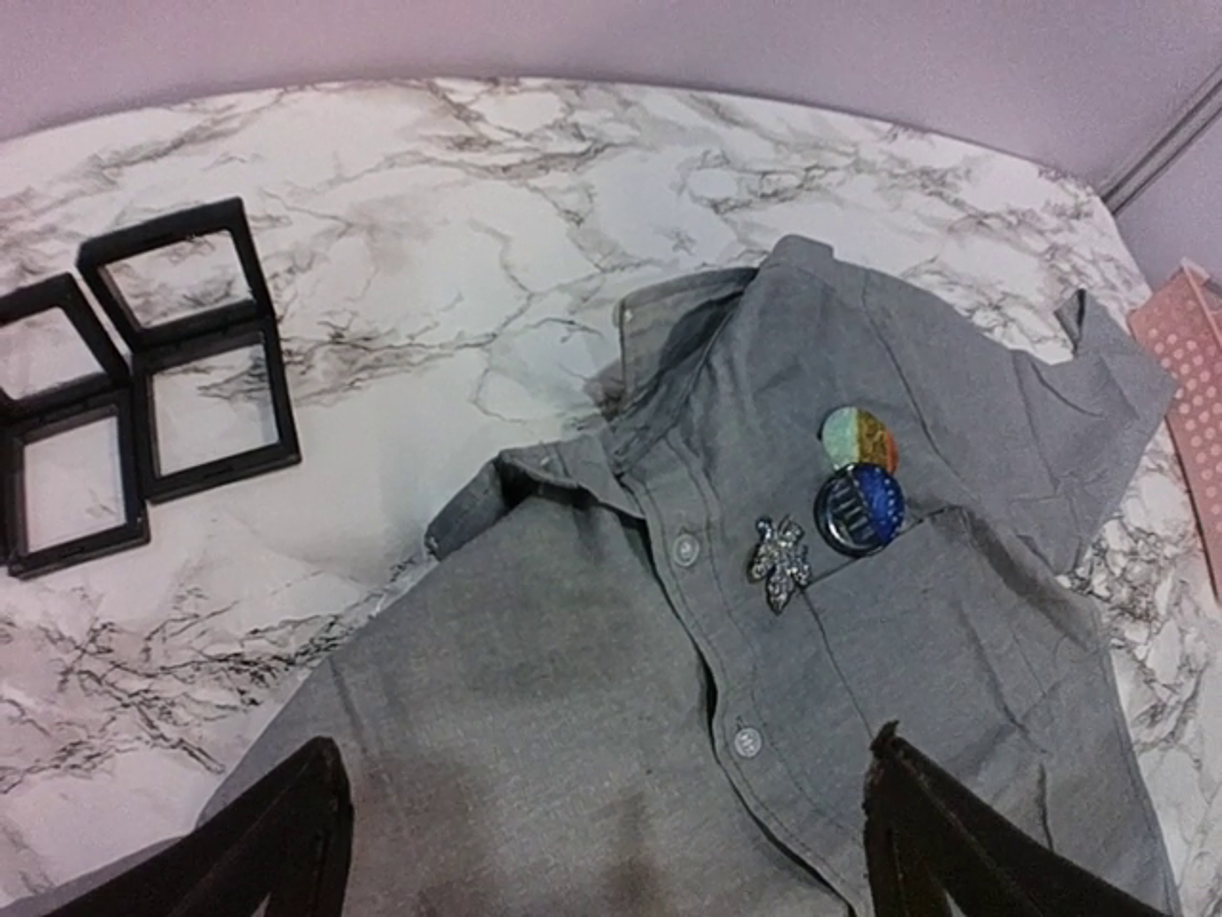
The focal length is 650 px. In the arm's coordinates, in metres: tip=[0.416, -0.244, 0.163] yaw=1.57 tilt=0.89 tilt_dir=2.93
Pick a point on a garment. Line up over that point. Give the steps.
Garment: at (583, 725)
Spot straight below the gripper: (516, 754)
Gap right in the picture ~ 0.024 m
Gap up in the picture ~ 0.011 m
Picture right, in the arm's axes = (cos(yaw), sin(yaw)) = (cos(1.57), sin(1.57)) = (0.001, 1.000)
Picture up, in the arm's axes = (-sin(yaw), cos(yaw)) = (-1.000, 0.001)
Move = gap right * picture right + gap up * picture up = 0.024 * (0.001, 1.000) + 0.011 * (-1.000, 0.001) = (-0.011, 0.024) m
New position = tip + move = (0.416, -0.244) + (-0.011, 0.024) = (0.405, -0.220) m
Distance to move = sqrt((-0.011)**2 + 0.024**2) = 0.026 m
Lined up before moving (within 0.02 m)? 0.026 >= 0.02, so no
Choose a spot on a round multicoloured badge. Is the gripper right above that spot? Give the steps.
Round multicoloured badge: at (854, 438)
Spot straight below the gripper: (516, 754)
Gap right in the picture ~ 0.160 m
Gap up in the picture ~ 0.141 m
Picture right, in the arm's axes = (cos(yaw), sin(yaw)) = (cos(1.57), sin(1.57)) = (0.001, 1.000)
Picture up, in the arm's axes = (-sin(yaw), cos(yaw)) = (-1.000, 0.001)
Move = gap right * picture right + gap up * picture up = 0.160 * (0.001, 1.000) + 0.141 * (-1.000, 0.001) = (-0.141, 0.160) m
New position = tip + move = (0.416, -0.244) + (-0.141, 0.160) = (0.275, -0.084) m
Distance to move = sqrt((-0.141)**2 + 0.160**2) = 0.213 m
Lined up (within 0.02 m)? 0.213 >= 0.02, so no
